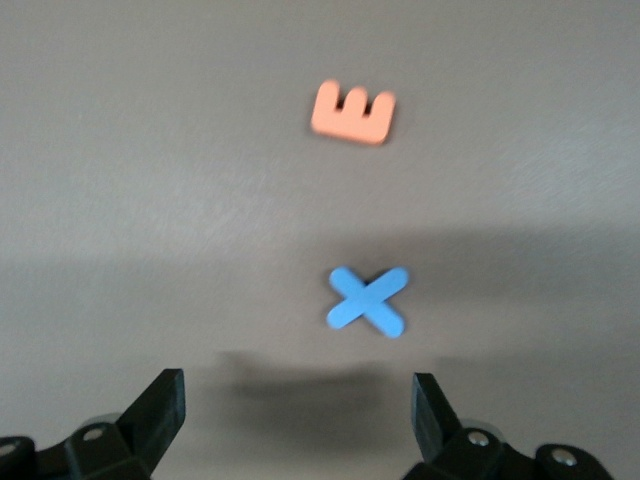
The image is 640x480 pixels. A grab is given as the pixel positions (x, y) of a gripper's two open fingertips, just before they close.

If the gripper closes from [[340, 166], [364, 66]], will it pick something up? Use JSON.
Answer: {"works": true}

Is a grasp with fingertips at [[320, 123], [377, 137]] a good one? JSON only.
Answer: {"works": false, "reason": "too_narrow"}

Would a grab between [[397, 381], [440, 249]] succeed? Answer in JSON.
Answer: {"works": false, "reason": "slips"}

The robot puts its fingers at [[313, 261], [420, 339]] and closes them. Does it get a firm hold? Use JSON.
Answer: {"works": true}

